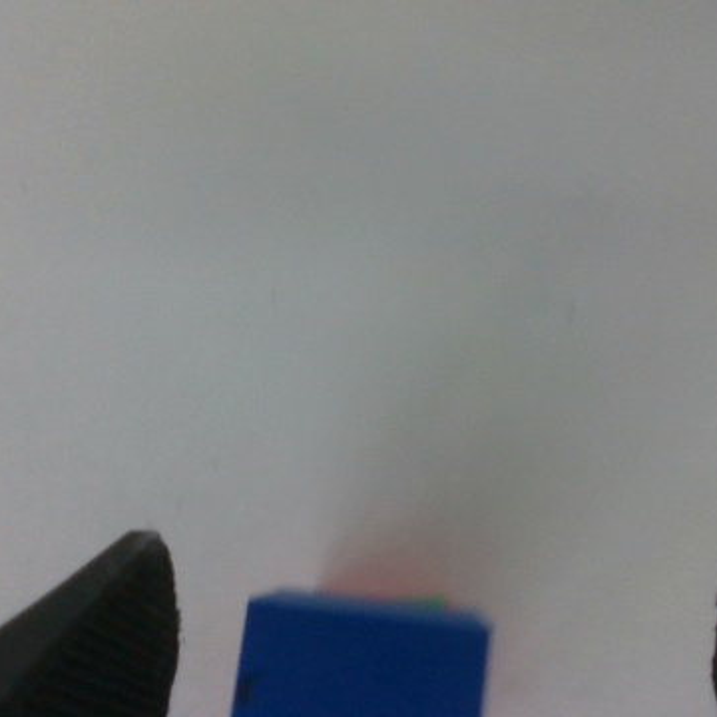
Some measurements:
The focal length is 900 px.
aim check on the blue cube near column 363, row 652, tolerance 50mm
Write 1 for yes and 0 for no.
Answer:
0
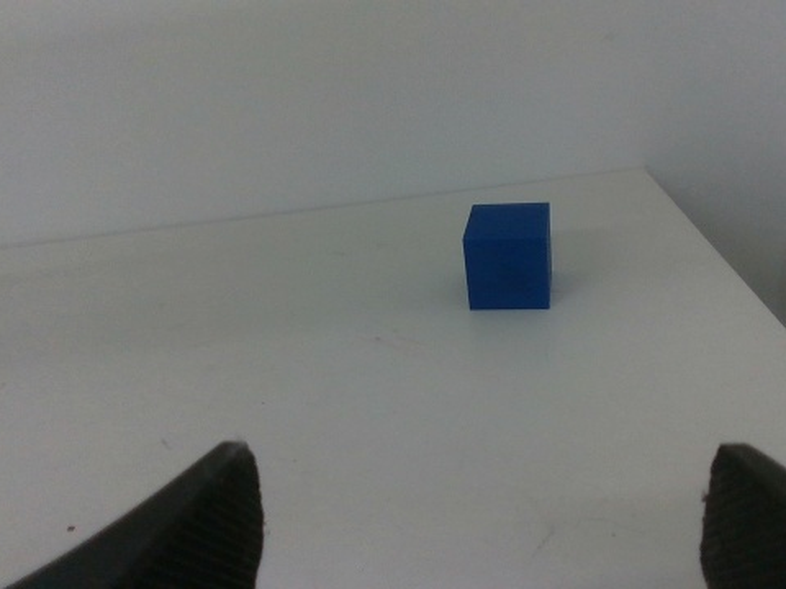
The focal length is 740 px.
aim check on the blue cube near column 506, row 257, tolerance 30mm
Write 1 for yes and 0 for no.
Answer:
0
